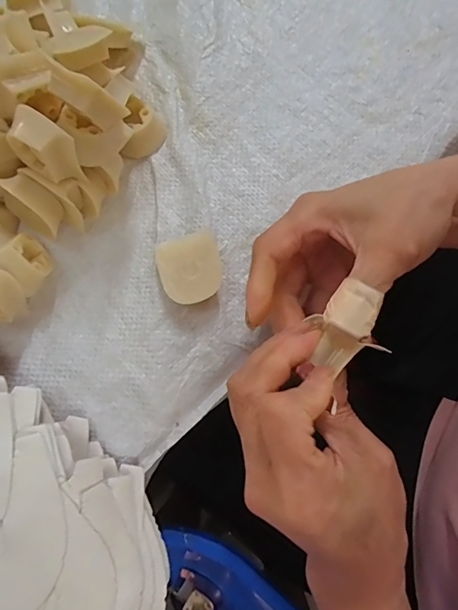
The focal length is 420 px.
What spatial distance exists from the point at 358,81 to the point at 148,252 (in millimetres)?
200

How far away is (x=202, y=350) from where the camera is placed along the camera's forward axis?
27.2 centimetres

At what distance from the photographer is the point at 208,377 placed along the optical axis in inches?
10.63

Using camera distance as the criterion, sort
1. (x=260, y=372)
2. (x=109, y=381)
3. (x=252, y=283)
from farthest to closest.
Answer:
(x=109, y=381), (x=252, y=283), (x=260, y=372)

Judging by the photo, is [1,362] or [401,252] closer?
[401,252]

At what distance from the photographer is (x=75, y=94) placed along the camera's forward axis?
0.22 meters

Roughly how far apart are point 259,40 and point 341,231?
0.661 feet

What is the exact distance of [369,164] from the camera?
11.64 inches

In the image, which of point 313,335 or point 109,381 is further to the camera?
point 109,381

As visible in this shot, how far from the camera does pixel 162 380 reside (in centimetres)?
26.7

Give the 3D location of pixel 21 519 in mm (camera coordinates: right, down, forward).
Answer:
(-110, 114, 224)

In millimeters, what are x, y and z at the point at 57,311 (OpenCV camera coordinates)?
(-115, 4, 281)

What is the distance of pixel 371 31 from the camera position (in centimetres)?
31.5

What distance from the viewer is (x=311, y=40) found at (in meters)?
0.32

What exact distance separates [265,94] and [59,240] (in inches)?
7.24

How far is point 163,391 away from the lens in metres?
0.27

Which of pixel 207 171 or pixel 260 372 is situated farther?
pixel 207 171

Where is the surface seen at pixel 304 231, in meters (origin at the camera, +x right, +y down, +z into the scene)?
(0.038, -0.037, 0.209)

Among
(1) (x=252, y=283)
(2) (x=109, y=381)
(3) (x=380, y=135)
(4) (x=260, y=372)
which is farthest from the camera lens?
(3) (x=380, y=135)

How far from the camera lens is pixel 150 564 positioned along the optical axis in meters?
0.25

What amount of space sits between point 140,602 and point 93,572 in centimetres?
3.5

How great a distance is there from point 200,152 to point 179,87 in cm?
5.4

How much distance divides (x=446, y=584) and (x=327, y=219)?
0.24 m
